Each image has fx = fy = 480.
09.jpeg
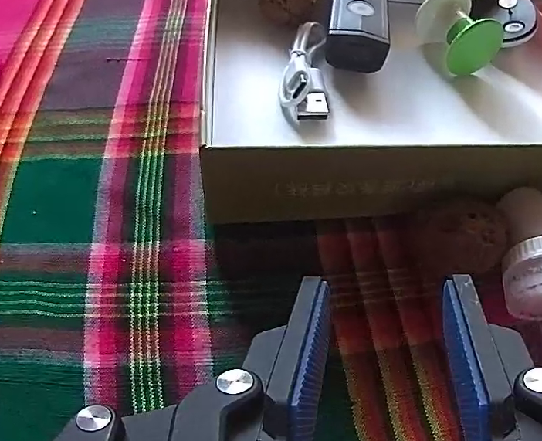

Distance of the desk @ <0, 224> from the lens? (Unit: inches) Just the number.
6.0
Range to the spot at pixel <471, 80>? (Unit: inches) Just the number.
8.1
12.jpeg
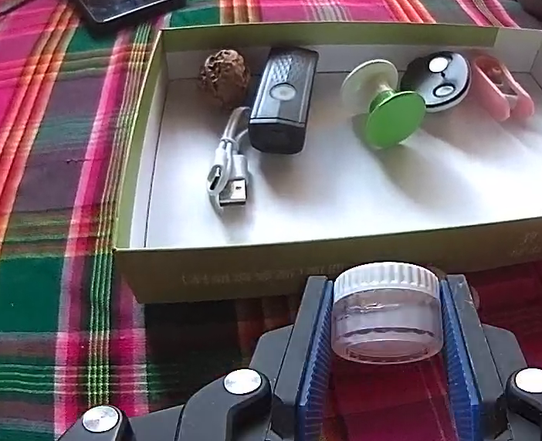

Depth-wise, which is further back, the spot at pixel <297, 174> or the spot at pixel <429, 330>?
spot at pixel <297, 174>
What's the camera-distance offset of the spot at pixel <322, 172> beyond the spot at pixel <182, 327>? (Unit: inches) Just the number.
1.7
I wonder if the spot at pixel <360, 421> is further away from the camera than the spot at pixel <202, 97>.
no
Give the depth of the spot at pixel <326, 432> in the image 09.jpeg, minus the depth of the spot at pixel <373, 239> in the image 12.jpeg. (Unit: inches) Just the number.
-1.4
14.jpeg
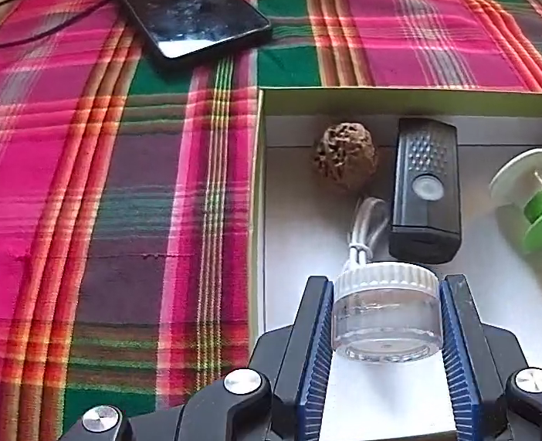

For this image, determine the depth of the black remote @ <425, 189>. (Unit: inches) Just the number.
7.0
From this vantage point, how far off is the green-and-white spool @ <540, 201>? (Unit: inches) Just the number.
6.6
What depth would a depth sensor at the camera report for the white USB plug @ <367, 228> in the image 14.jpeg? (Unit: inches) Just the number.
7.2
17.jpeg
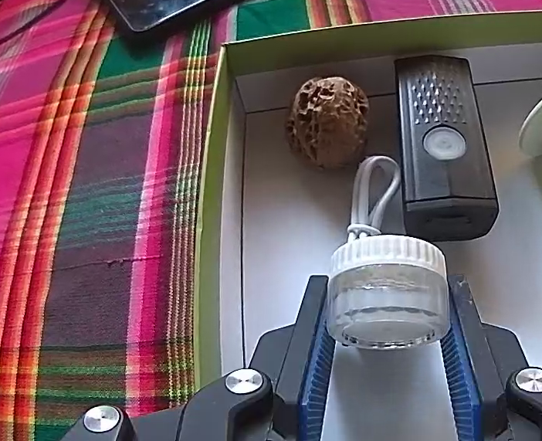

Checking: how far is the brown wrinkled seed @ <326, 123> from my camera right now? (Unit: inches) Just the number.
5.6
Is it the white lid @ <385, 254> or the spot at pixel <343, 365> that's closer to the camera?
white lid @ <385, 254>
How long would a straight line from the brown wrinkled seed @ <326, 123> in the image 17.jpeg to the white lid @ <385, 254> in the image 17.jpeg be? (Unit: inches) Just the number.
2.3
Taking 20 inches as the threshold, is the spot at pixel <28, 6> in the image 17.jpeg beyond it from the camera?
no
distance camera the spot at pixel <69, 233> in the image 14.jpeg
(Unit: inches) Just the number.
8.0
